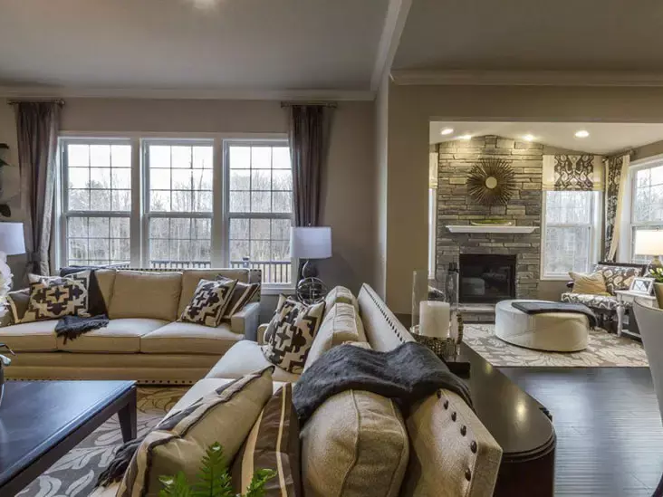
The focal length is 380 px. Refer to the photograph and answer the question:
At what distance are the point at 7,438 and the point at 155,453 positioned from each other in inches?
49.9

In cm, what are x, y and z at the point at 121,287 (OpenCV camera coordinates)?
(-192, 36, 355)

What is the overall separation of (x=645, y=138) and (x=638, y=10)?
3.59 metres

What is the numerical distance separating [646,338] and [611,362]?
239cm

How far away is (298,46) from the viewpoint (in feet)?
10.6

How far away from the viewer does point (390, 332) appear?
59.9 inches

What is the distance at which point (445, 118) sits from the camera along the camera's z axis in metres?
3.35

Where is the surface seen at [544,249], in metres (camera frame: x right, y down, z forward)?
(3.35, 0.01, 5.86)

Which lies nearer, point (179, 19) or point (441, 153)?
point (179, 19)

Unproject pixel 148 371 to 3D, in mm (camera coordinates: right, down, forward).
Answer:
(-1385, 937, 2929)

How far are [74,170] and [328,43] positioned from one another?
327 centimetres

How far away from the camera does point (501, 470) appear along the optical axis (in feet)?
2.73

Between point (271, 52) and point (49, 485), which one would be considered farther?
point (271, 52)

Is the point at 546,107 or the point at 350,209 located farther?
the point at 350,209

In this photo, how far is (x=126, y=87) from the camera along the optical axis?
4.19 m

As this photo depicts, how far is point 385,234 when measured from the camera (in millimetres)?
3406

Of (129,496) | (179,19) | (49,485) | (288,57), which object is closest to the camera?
(129,496)

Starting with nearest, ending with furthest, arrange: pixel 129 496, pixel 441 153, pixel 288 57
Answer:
pixel 129 496
pixel 288 57
pixel 441 153

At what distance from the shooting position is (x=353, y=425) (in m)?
0.78

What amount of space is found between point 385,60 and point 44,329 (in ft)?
11.5

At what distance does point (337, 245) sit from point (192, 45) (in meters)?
2.36

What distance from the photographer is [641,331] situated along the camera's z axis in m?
1.67

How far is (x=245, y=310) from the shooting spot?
3212 millimetres
